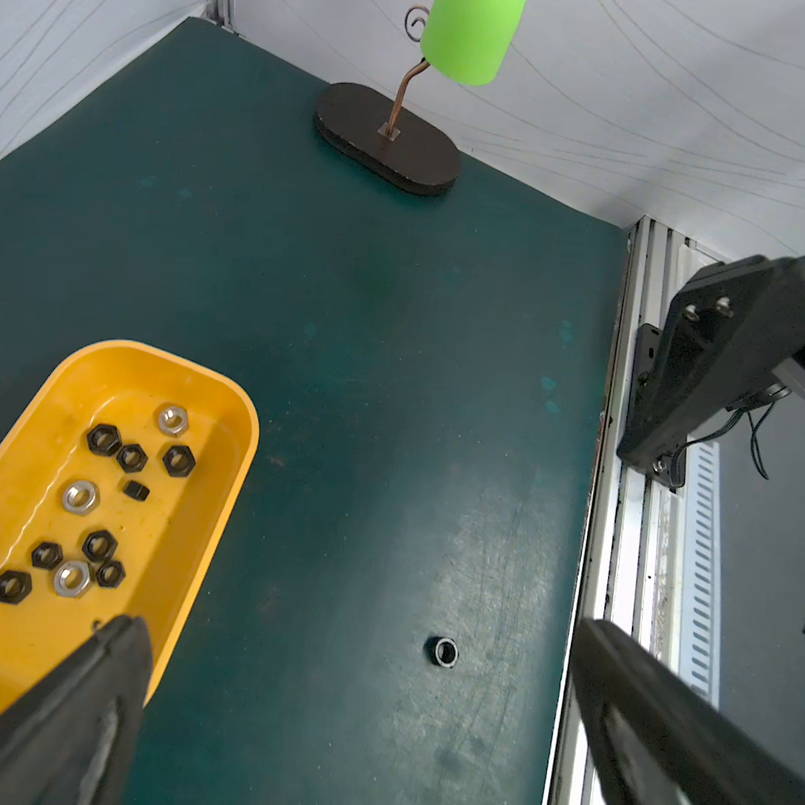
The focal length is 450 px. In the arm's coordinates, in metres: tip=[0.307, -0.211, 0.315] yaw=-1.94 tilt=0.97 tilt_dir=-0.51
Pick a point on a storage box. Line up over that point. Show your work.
Storage box: pixel (3, 501)
Going straight down, the gripper lands at: (281, 642)
Error right in the image ≈ -0.207 m
Error up in the image ≈ 0.084 m
Image right, in the arm's axes = (cos(yaw), sin(yaw)) = (cos(-1.94), sin(-1.94)) = (-0.361, -0.933)
Image up, in the arm's axes = (-sin(yaw), cos(yaw)) = (0.933, -0.361)
Move = error right × image right + error up × image up = -0.207 × (-0.361, -0.933) + 0.084 × (0.933, -0.361) = (0.153, 0.163) m
New position = tip + move = (0.307, -0.211) + (0.153, 0.163) = (0.460, -0.048) m
Distance to move = √(0.153² + 0.163²) = 0.224 m
Lined up already (within 0.02 m)? 0.224 ≥ 0.02, so no
